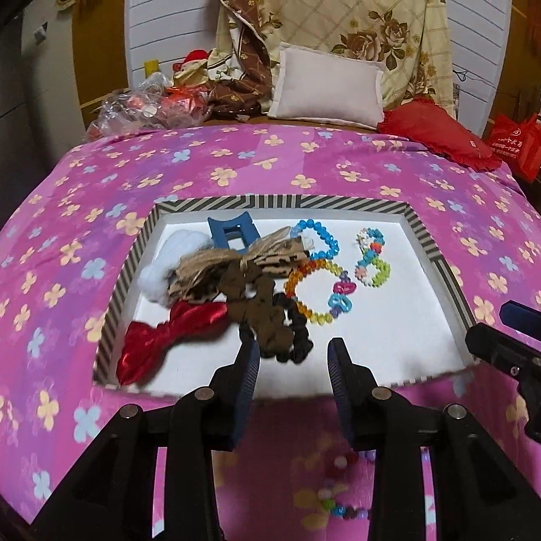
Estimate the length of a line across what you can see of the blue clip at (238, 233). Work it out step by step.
Real span ≈ 4.8 cm
Opposite edges: (211, 238), (257, 230)
Span in the image = √((257 - 211)² + (238 - 230)²) = 47 px
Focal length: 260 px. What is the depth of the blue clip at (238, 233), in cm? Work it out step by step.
Distance from the camera = focal length × real span / span in the image = 260 × 4.8 / 47 = 26.6 cm
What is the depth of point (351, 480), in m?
0.14
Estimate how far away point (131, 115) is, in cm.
60.7
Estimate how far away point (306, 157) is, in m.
0.42
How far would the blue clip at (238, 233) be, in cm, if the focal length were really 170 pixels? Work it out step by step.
Distance from the camera = focal length × real span / span in the image = 170 × 4.8 / 47 = 17.4 cm
